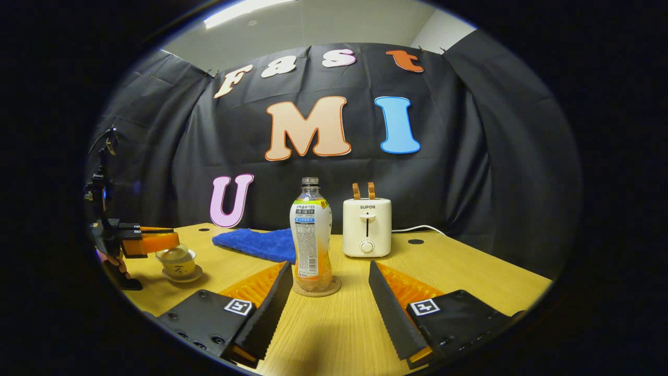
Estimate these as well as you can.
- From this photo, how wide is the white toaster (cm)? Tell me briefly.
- Side to side, the width of the white toaster is about 12.4 centimeters.
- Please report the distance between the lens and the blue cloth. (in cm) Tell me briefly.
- From where the picture was taken, the blue cloth is about 43.3 centimeters away.
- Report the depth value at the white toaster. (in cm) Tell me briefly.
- Relative to the camera, the white toaster sits at a depth of 39.9 centimeters.
